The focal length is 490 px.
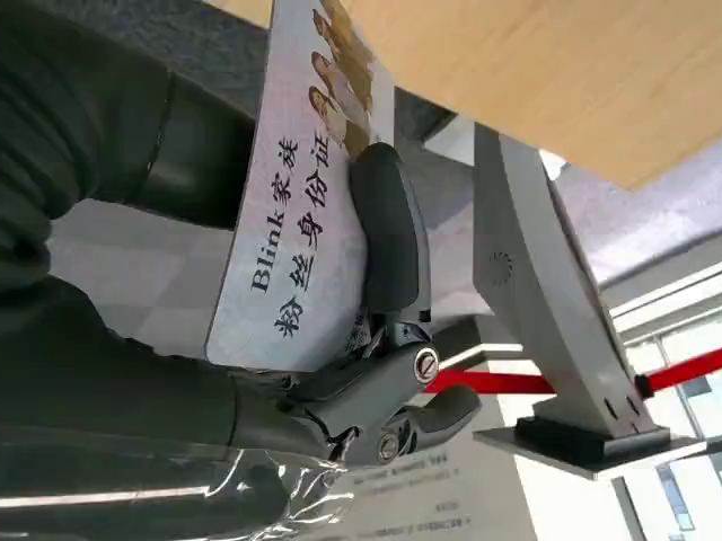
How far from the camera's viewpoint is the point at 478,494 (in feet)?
10.182

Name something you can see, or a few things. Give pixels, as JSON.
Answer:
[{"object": "white card", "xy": [301, 225]}]

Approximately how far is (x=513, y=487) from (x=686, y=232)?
1.832 m

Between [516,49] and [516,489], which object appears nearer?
[516,49]

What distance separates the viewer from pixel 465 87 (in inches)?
13.72

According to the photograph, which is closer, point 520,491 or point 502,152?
point 502,152

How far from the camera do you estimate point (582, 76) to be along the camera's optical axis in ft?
1.160

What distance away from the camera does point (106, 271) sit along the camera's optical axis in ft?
6.644

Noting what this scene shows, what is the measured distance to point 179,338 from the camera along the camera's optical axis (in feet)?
9.239

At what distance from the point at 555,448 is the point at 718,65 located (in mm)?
856

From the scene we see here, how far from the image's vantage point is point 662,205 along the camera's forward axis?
2.339m

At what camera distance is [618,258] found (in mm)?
2899

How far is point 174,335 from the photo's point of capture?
2752 millimetres

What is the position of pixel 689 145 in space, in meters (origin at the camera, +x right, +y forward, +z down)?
(0.327, 0.462, -0.124)

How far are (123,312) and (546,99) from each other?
7.902 ft

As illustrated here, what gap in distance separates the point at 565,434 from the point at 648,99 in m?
0.856

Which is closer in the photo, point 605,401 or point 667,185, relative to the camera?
point 605,401

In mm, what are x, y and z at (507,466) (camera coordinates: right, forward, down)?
(917, 2990, 1229)
